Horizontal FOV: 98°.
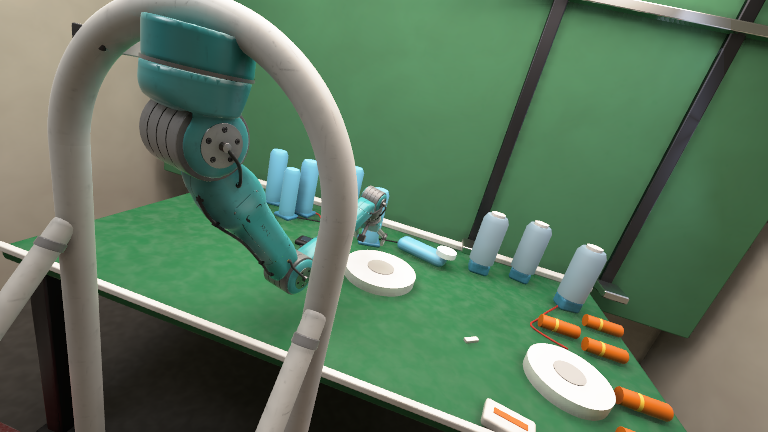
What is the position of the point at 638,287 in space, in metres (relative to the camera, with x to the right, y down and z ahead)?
(1.313, 0.369, 1.729)

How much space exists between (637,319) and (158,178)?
119.69 inches

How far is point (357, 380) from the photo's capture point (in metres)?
0.790

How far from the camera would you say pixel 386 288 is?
3.851 feet

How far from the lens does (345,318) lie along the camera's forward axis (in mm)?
1020

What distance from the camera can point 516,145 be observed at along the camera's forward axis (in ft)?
5.474

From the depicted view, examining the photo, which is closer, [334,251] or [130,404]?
[334,251]

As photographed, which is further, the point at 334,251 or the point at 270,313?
the point at 270,313

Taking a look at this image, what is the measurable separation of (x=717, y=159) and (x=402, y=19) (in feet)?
5.159

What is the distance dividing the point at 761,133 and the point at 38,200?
10.929 ft

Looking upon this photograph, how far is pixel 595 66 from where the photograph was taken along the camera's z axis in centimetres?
150.3

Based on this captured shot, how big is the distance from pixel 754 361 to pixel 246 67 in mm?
2283

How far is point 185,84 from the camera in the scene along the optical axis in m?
0.445

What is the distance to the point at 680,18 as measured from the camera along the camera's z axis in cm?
135.3

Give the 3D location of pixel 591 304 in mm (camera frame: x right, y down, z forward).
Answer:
(947, 404, 1530)

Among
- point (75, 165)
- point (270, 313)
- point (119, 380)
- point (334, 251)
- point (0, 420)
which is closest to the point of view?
point (334, 251)

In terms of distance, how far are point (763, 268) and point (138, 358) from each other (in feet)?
9.721

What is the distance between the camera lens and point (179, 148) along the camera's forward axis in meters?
0.475

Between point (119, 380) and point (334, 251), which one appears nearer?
point (334, 251)

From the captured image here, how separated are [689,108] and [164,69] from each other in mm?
1937

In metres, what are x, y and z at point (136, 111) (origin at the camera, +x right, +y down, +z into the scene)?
(-1.472, -0.621, 1.993)

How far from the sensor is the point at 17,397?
1.282m

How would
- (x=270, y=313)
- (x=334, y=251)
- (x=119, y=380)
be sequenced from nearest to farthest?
(x=334, y=251)
(x=270, y=313)
(x=119, y=380)
